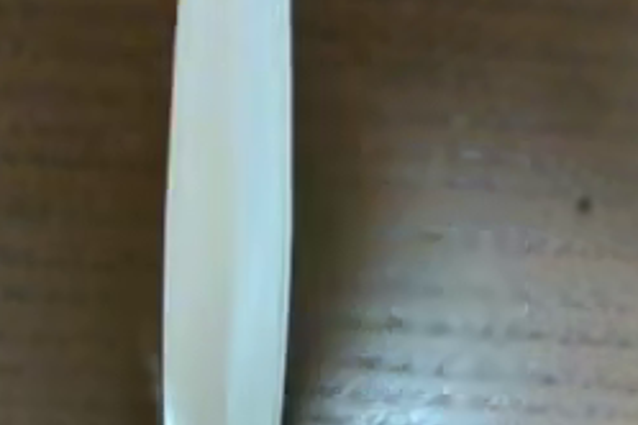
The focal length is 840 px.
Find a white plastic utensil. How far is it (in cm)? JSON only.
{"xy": [229, 119], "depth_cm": 7.0}
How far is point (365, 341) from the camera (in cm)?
8.2
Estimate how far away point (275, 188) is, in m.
0.073
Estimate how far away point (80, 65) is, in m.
0.070
